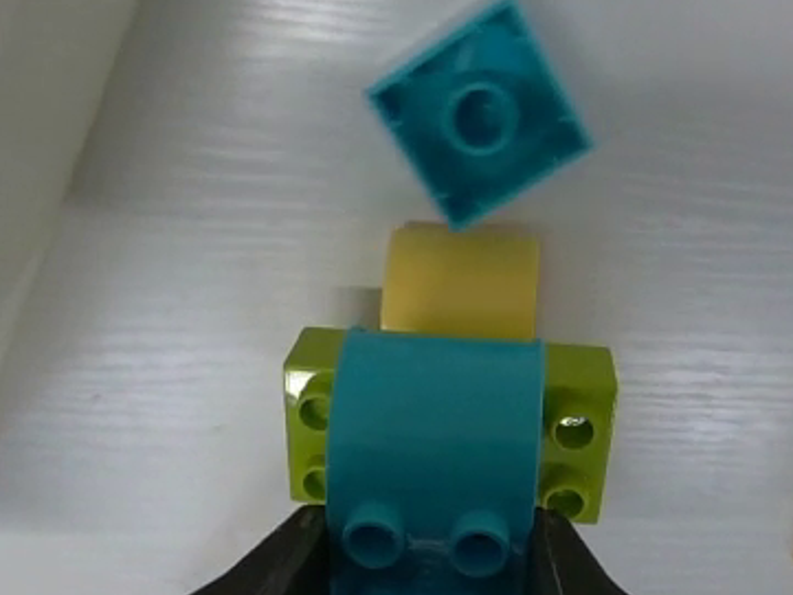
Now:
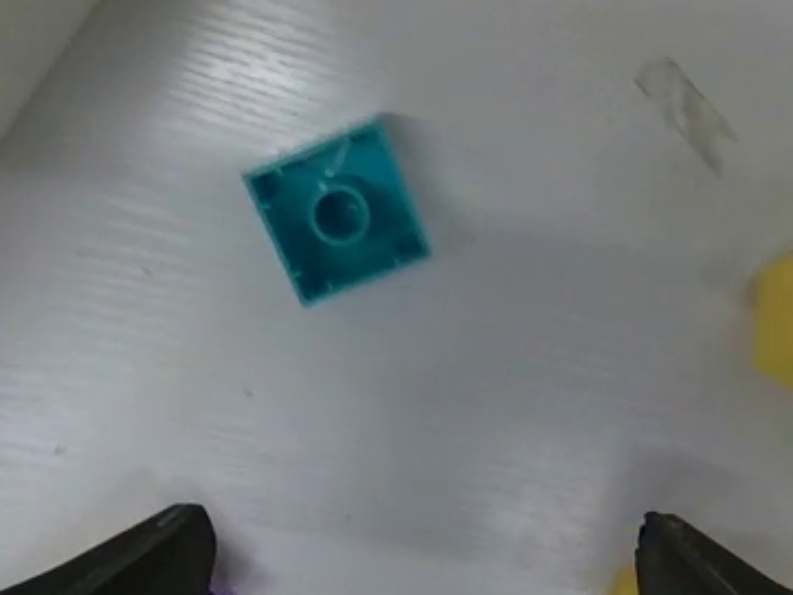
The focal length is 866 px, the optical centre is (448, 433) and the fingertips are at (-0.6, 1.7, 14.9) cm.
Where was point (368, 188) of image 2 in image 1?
[508, 80]
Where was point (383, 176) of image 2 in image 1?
[523, 63]
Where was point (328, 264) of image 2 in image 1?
[476, 178]
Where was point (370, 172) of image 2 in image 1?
[507, 61]
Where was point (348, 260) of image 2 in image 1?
[497, 168]
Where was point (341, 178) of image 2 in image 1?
[475, 75]
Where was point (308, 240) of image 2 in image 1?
[449, 154]
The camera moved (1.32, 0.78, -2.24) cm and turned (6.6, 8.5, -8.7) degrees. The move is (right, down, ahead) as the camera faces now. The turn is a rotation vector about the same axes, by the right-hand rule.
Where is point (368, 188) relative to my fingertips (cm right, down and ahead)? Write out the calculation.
Same point in image 1: (508, 80)
Lens distortion: small
With the camera's turn undone = (508, 80) rotated by (-6.6, -8.5, 8.7) degrees = (423, 195)
Parallax in x = 423 - 368 = 55 px
Pixels from centre = 423 - 448 = -25 px
Depth = (focal length · move right - pixels from centre · move ahead) / parallax = (866 · 1.32 - (-25) · (-2.24)) / 55 = (1143.12 - 56) / 55 = 1087.12 / 55 = 19.8 cm
Right of the camera = (x - centre x) · depth / focal length = (368 - 448) · 19.8 / 866 = -1.8 cm
Down from the camera = (y - centre y) · depth / focal length = (188 - 433) · 19.8 / 866 = -5.6 cm
Offset = (right, down, depth) - fingertips = (-1.8, -5.6, 19.8) - (-0.6, 1.7, 14.9) = (-1.2, -7.3, 4.9) cm
Is that point where the fingertips would close? no
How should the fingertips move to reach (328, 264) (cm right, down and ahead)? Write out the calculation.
Same point in image 1: (476, 178)
Lens distortion: small
With the camera's turn undone = (476, 178) rotated by (-6.6, -8.5, 8.7) degrees = (378, 280)
Parallax in x = 378 - 328 = 50 px
Pixels from centre = 378 - 448 = -70 px
Depth = (focal length · move right - pixels from centre · move ahead) / parallax = (866 · 1.32 - (-70) · (-2.24)) / 50 = (1143.12 - 156.8) / 50 = 986.32 / 50 = 19.7 cm
Right of the camera = (x - centre x) · depth / focal length = (328 - 448) · 19.7 / 866 = -2.7 cm
Down from the camera = (y - centre y) · depth / focal length = (264 - 433) · 19.7 / 866 = -3.8 cm
Offset = (right, down, depth) - fingertips = (-2.7, -3.8, 19.7) - (-0.6, 1.7, 14.9) = (-2.1, -5.5, 4.8) cm
Is that point where the fingertips would close? no
